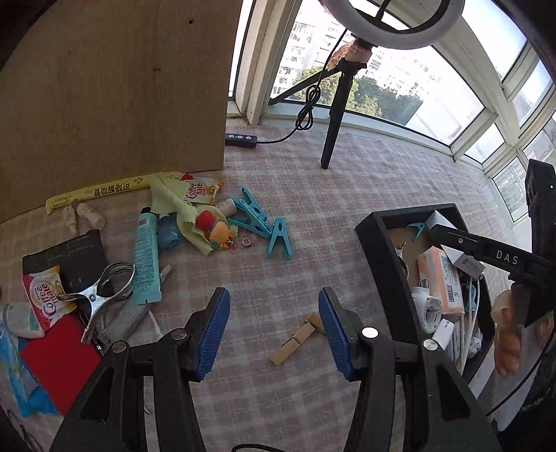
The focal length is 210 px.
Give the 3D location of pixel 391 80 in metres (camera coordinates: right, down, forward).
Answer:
(0.279, -0.374, 0.354)

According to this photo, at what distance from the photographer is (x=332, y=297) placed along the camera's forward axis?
102 millimetres

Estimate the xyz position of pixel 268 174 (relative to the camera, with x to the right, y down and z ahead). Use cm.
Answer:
(-1.0, -9.1, 30.4)

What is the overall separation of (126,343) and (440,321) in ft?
1.122

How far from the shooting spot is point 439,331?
20.2cm

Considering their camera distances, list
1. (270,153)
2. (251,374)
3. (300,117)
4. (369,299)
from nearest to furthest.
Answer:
(251,374) → (369,299) → (300,117) → (270,153)

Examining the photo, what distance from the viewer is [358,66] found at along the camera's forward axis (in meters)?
0.211

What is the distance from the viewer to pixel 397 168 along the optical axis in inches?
16.48

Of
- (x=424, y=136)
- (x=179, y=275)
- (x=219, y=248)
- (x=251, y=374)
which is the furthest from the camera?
(x=424, y=136)

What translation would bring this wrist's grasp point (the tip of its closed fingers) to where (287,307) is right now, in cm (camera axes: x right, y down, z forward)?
(1.4, 4.5, 9.8)

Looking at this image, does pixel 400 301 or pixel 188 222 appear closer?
pixel 188 222

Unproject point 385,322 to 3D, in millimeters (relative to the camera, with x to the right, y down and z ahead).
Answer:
(152, 119, 249)

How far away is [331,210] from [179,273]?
0.725ft

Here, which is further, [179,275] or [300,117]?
[300,117]

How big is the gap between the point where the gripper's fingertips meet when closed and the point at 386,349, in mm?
80

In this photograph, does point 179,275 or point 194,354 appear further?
point 179,275

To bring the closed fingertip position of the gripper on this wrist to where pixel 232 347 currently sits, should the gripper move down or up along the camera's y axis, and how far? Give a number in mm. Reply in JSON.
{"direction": "down", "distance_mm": 80}

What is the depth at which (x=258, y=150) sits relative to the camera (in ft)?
1.058

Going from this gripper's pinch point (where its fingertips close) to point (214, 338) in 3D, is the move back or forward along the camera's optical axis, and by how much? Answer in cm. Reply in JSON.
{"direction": "back", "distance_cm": 4.6}

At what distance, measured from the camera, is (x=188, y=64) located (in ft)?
0.510

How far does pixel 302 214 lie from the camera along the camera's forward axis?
0.945 feet

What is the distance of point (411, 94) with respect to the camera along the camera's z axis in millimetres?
394

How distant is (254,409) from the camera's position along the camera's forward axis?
169 mm

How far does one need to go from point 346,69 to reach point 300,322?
34.2 cm

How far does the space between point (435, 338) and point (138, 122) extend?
1.488 ft

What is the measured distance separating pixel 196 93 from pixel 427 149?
72.1 cm

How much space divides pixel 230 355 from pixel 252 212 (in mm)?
162
